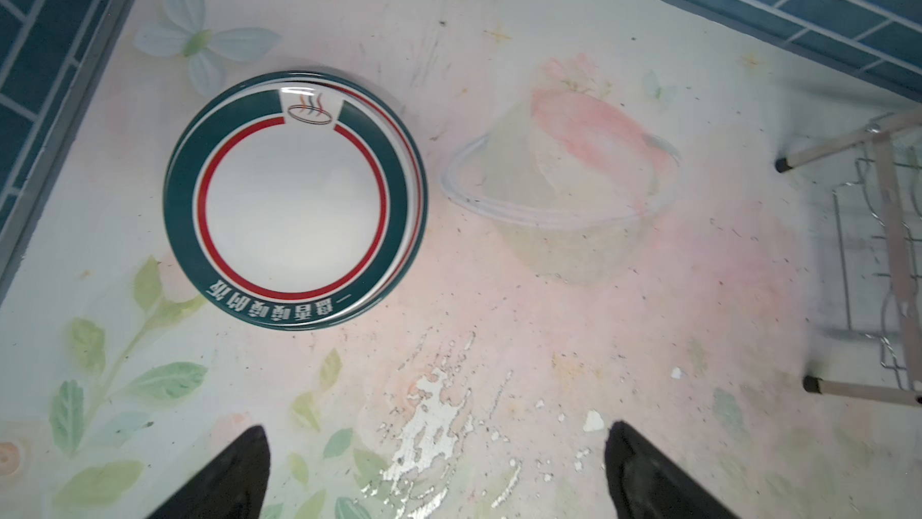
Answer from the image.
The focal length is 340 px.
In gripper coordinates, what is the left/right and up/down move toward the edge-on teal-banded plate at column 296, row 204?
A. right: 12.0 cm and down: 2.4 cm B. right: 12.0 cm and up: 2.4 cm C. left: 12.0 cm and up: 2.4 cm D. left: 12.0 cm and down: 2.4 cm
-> D. left: 12.0 cm and down: 2.4 cm
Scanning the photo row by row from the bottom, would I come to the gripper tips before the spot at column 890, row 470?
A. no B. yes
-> A. no
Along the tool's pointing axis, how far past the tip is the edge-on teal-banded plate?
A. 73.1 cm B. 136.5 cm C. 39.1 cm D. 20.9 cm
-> D. 20.9 cm
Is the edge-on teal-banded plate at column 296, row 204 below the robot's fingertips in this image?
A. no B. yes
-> A. no
